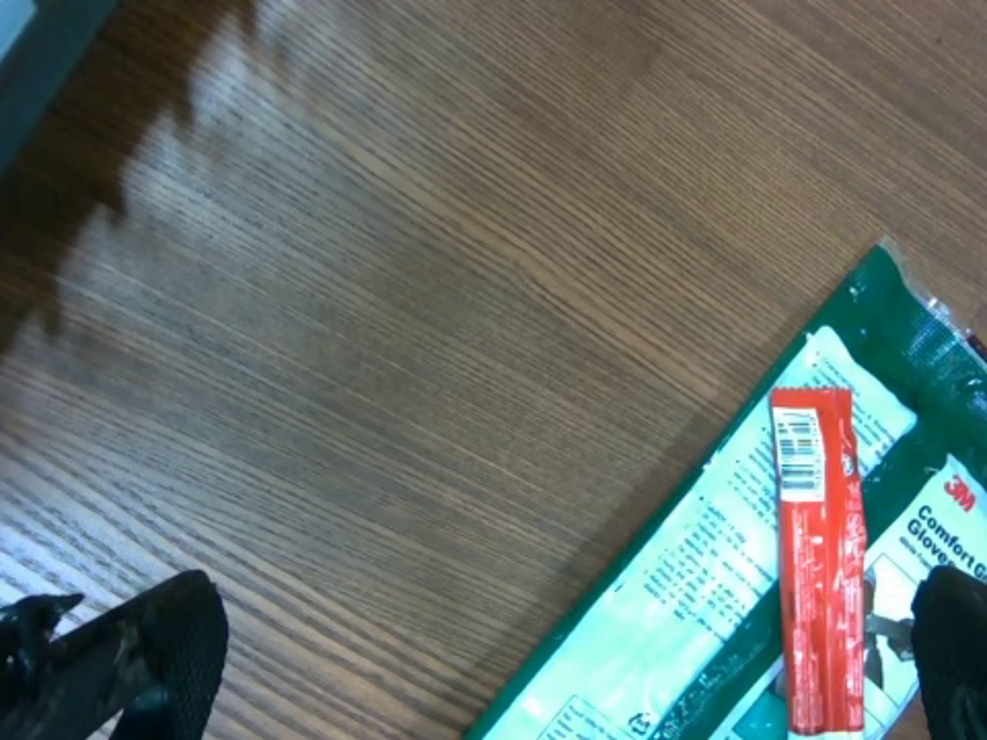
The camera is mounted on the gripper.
If image x increased to the left instead, would the x of the red packet at (821, 506) minus the x of the package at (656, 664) be positive or negative? -> Negative
Which way does the package slide in the picture if it's pulled away from the red packet at (821, 506), left or right? -> Left
